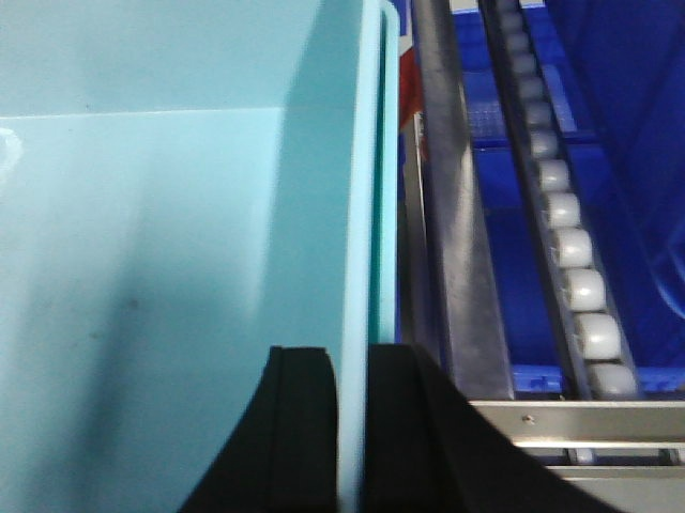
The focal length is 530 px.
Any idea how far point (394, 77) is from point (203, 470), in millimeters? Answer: Roughly 163mm.
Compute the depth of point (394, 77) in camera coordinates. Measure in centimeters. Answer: Depth: 17.3cm.
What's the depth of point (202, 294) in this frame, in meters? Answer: 0.220m.
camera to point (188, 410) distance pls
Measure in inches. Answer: 8.0in, roughly.
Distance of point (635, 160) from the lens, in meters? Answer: 0.430m.
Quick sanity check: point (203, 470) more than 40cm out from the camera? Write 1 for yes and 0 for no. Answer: 0
